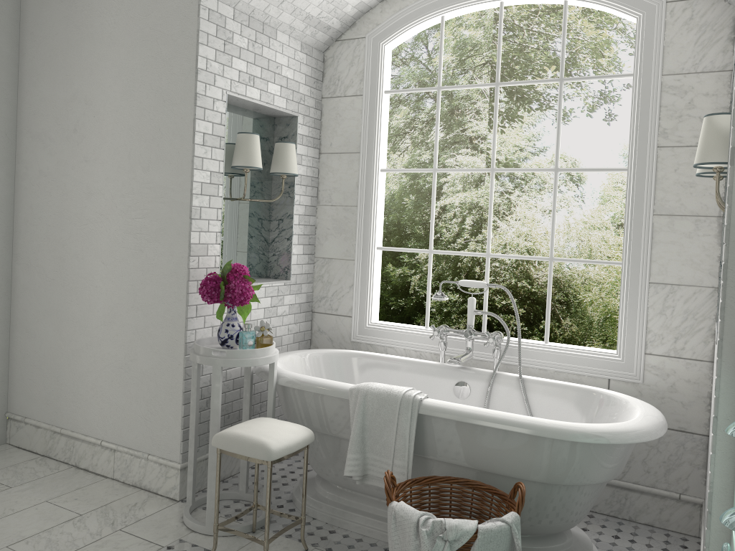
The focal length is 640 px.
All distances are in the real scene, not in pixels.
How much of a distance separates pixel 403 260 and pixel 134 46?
658 centimetres

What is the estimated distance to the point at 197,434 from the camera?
3354 millimetres

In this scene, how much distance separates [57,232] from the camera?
12.9 ft

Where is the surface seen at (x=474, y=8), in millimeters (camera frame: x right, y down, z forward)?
(665, -1497, 3968)

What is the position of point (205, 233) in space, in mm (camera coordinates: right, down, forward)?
(-891, -84, 3500)

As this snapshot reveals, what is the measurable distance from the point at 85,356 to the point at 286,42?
2.29m

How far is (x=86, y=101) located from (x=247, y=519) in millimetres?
2569

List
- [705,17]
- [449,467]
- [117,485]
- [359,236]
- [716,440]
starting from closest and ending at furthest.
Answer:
[716,440]
[449,467]
[705,17]
[117,485]
[359,236]

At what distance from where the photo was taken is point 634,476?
11.4ft

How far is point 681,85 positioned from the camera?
336 cm

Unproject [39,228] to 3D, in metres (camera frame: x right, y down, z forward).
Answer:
(-2.07, -0.13, 4.02)

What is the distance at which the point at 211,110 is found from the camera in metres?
3.49

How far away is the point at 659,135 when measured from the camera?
3.41m

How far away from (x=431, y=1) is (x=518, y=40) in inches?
210

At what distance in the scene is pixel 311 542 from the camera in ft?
10.1

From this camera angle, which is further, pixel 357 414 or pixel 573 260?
pixel 573 260

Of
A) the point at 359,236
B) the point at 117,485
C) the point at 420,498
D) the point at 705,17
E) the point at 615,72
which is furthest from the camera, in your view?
the point at 615,72

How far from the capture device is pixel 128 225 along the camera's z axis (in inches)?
143

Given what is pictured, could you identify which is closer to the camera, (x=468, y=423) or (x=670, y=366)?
(x=468, y=423)

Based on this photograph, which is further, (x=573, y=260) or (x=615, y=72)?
(x=615, y=72)

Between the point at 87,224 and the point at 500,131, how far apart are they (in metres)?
6.52

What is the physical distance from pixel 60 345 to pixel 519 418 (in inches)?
111

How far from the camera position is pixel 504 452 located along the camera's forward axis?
276 centimetres
